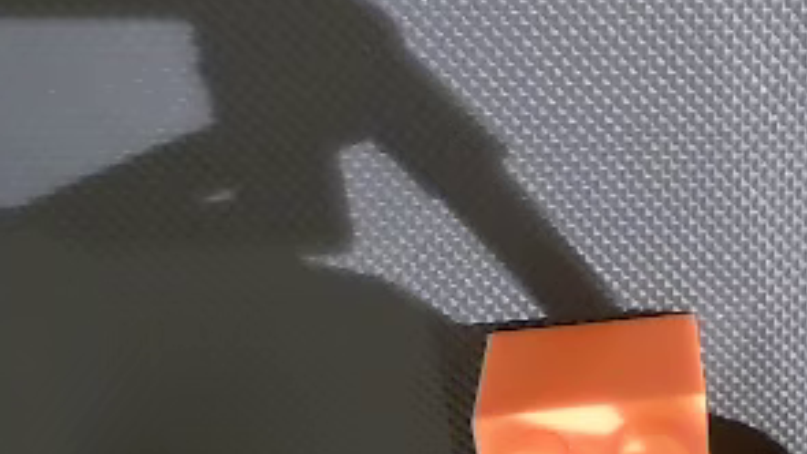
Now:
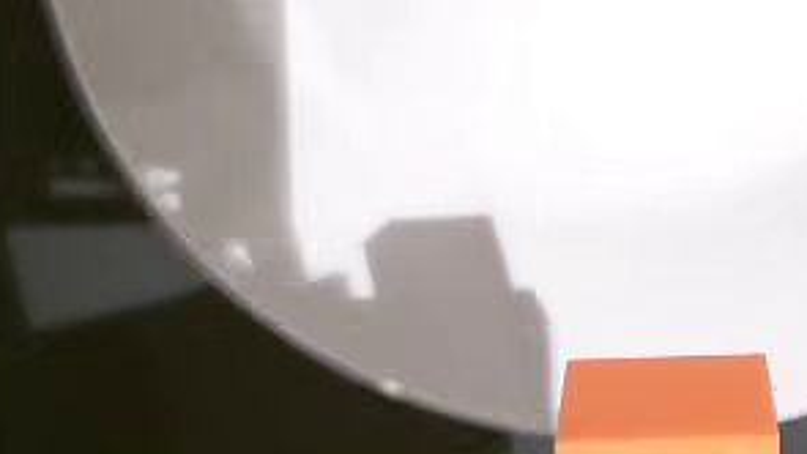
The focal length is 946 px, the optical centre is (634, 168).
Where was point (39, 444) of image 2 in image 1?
out of view
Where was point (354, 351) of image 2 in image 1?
out of view
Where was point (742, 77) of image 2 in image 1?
out of view
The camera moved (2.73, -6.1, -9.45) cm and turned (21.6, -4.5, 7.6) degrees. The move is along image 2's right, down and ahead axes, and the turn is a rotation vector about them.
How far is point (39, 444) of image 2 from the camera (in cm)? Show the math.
In image 1: out of view, so can't triangulate
Depth ≈ 15.9 cm
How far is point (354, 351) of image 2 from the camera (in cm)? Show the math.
In image 1: out of view, so can't triangulate
Depth ≈ 13.3 cm
